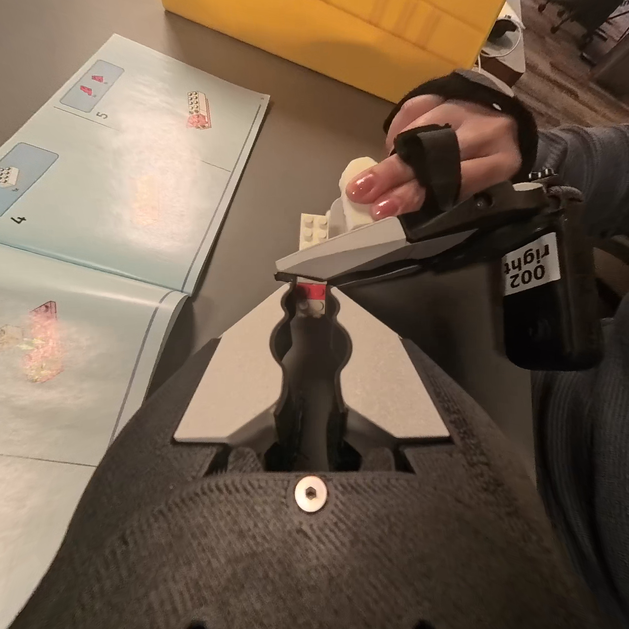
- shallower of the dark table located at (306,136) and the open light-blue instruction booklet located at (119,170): open light-blue instruction booklet
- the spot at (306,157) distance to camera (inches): 8.8
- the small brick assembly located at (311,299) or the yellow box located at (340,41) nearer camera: small brick assembly
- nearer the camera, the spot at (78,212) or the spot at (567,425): spot at (78,212)
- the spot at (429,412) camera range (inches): 2.8
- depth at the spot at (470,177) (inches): 5.6
